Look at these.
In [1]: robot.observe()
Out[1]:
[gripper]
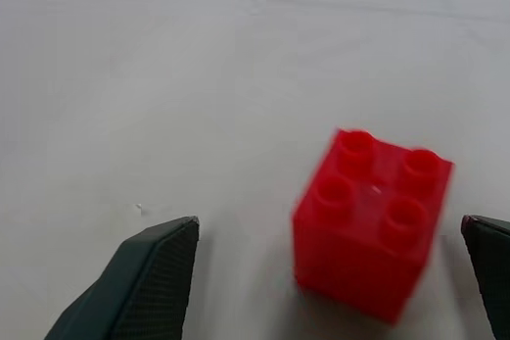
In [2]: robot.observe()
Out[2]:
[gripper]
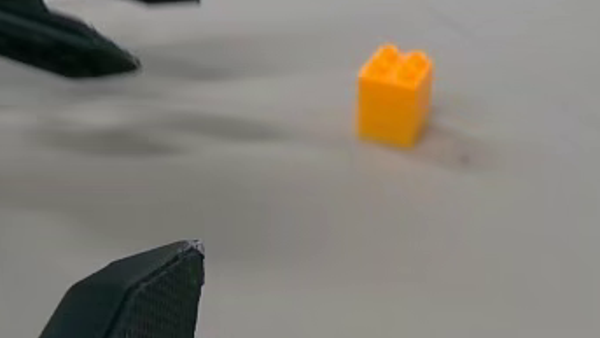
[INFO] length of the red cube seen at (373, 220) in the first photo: 43 millimetres
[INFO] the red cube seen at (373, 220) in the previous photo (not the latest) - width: 30 millimetres
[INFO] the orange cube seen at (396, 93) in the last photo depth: 333 millimetres
